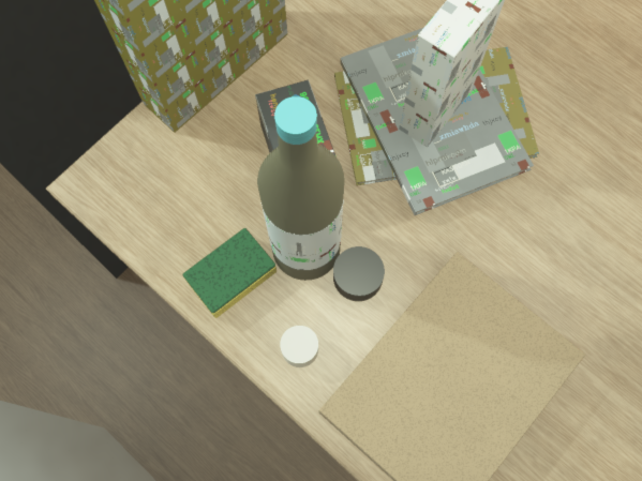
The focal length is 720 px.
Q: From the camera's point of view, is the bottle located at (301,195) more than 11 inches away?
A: Yes
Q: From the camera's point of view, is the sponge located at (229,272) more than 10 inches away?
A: Yes
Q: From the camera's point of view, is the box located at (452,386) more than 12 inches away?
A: Yes
